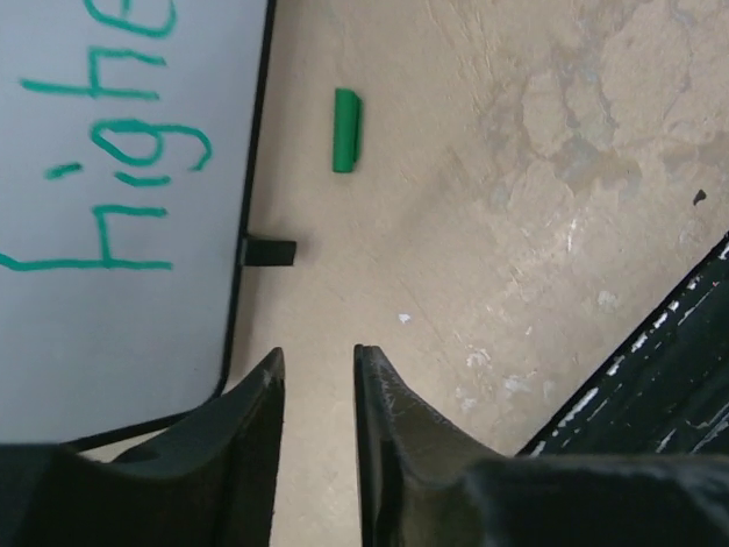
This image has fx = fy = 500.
Horizontal direction the whiteboard at (55, 101) must be moved in the image to align with the gripper: right.
Against the green marker cap at (345, 98), in depth from the camera, the whiteboard at (55, 101) is closer.
In the image, the green marker cap at (345, 98) is, relative to the whiteboard at (55, 101), on the right.
